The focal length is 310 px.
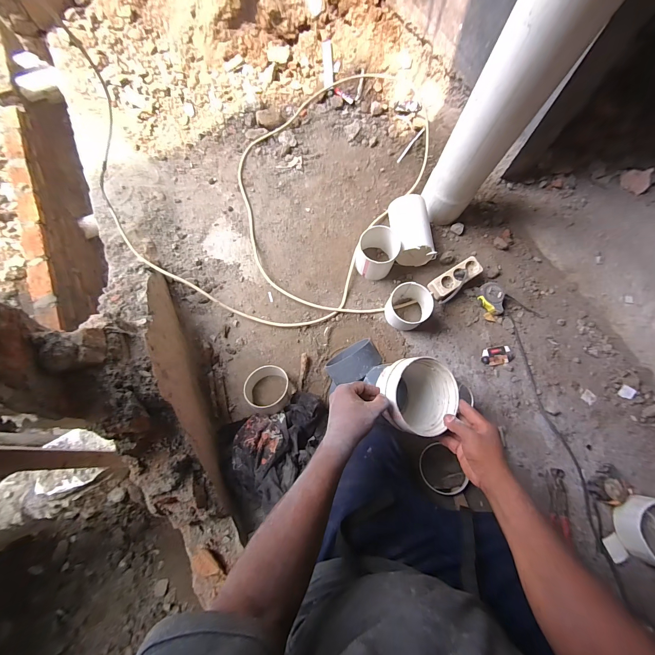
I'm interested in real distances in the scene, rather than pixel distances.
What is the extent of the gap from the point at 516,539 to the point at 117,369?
67.3 centimetres

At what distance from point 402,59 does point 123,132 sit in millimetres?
1055

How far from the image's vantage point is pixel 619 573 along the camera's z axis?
0.709 m

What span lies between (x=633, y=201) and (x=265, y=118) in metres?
1.269

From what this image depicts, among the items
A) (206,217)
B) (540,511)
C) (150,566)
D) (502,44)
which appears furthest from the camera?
(150,566)

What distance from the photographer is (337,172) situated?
1.094m

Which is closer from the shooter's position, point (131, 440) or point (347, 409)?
point (347, 409)

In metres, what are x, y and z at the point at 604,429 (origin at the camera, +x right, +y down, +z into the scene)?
(0.739, 0.272, 0.827)

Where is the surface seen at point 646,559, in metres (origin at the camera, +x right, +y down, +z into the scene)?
(0.695, 0.506, 0.676)

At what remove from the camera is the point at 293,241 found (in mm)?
1002

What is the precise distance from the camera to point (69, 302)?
144.4cm

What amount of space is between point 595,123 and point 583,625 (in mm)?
1260

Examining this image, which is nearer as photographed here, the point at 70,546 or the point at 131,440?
the point at 131,440

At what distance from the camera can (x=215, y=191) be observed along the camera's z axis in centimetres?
106.2

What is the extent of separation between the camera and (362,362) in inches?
25.73

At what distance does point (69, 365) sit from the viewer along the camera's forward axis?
20.20 inches

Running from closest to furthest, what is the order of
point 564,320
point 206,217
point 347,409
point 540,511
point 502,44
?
point 347,409 < point 502,44 < point 540,511 < point 564,320 < point 206,217

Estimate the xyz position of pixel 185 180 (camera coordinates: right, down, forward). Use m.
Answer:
(-0.498, -0.514, 1.083)

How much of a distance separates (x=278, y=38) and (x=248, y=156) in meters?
0.560

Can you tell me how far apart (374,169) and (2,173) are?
228.5 centimetres

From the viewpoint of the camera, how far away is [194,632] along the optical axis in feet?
0.845

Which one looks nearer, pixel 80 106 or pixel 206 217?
pixel 206 217

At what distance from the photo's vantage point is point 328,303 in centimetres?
93.2
